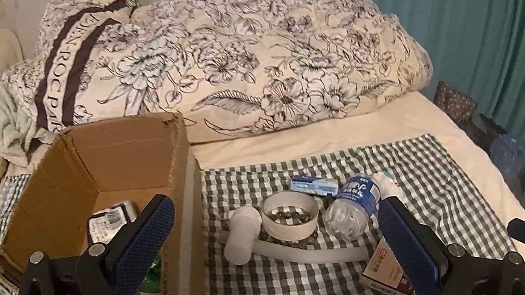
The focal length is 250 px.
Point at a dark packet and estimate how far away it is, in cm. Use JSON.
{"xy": [110, 219], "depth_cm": 29.0}
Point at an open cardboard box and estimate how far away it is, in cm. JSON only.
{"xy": [96, 173], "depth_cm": 34.8}
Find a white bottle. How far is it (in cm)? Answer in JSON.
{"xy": [241, 232], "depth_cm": 28.6}
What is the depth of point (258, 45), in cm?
53.7
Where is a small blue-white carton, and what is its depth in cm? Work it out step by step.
Pixel: (314, 185)
Endpoints: (289, 183), (339, 188)
Size in pixels = √((339 - 289)² + (188 - 183)²) = 50 px
True size ≈ 7.6 cm
Depth = focal length × true size / size in pixels = 250 × 7.6 / 50 = 38.0 cm
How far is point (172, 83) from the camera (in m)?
0.446
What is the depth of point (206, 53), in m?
0.476
